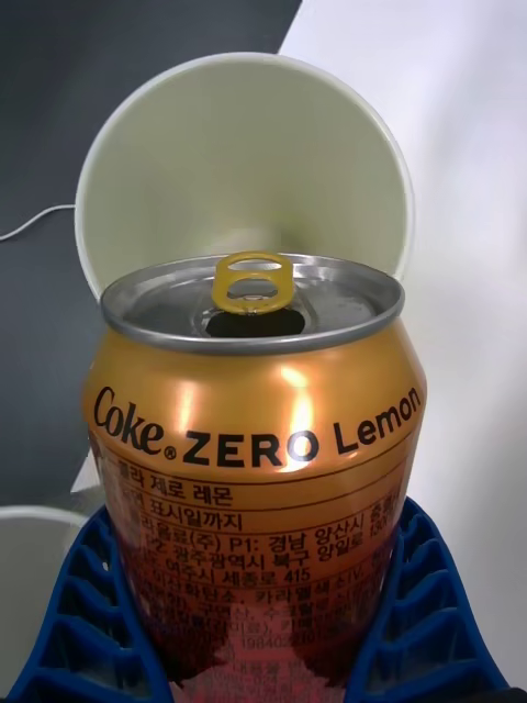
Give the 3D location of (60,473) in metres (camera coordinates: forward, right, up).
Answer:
(1.209, -0.566, -0.339)

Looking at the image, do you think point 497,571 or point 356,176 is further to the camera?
point 497,571

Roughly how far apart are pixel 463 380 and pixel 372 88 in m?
0.361

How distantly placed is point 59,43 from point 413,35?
1.323m

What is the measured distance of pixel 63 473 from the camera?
3.967ft

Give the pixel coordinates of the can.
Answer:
[258,439]

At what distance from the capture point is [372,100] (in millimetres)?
509

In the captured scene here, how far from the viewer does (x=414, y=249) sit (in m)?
0.499

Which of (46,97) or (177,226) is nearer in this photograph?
(177,226)

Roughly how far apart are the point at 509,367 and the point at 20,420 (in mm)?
1226

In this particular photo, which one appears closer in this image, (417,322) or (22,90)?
(417,322)

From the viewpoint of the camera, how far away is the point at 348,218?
33.5 centimetres

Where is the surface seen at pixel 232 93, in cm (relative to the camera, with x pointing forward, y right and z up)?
(28.7, -2.0, 17.4)

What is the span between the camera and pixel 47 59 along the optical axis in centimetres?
134.9

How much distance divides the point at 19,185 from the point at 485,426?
1410mm

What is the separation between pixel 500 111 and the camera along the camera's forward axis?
20.09 inches

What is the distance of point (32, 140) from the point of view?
131.6cm

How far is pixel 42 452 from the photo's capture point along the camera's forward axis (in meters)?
1.212
